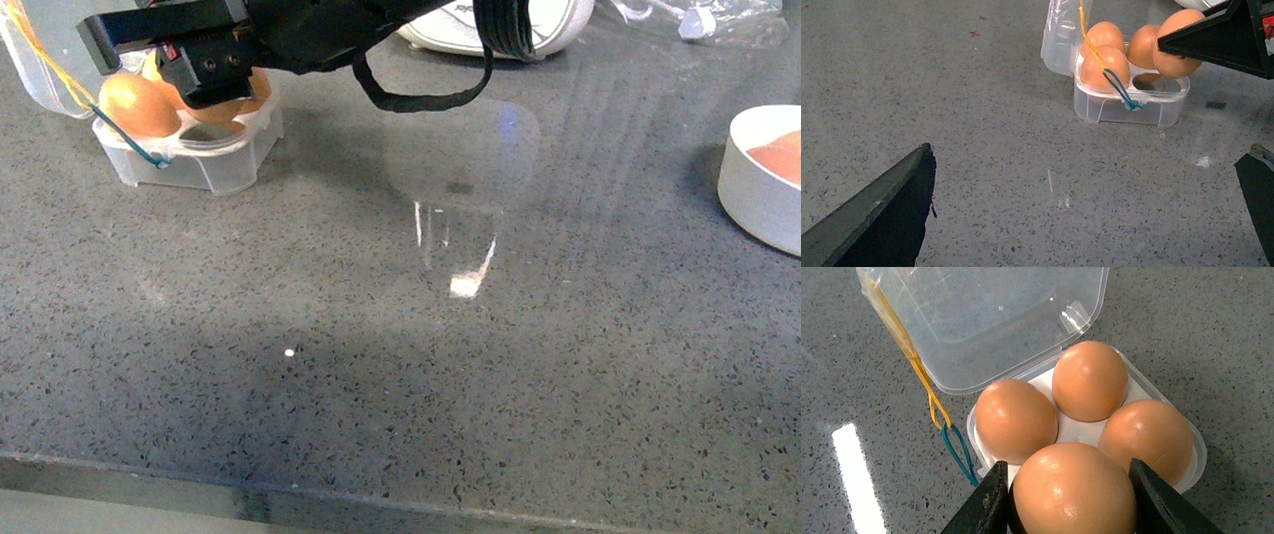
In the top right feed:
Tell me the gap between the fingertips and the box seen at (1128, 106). 0.212 metres.
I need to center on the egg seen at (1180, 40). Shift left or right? Right.
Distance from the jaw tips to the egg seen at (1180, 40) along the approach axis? 0.182 metres.
